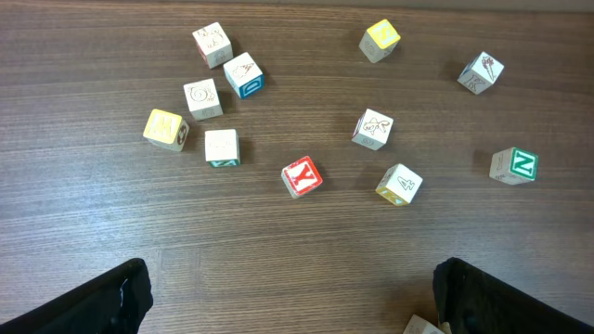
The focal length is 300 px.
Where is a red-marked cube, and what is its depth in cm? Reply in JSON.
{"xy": [300, 174], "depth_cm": 29.1}
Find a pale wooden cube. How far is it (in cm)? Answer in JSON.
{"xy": [213, 42], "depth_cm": 31.4}
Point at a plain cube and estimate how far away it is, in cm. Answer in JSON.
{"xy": [374, 124], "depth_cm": 31.1}
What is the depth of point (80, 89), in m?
0.321
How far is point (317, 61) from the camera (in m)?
0.355
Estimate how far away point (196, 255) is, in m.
0.295
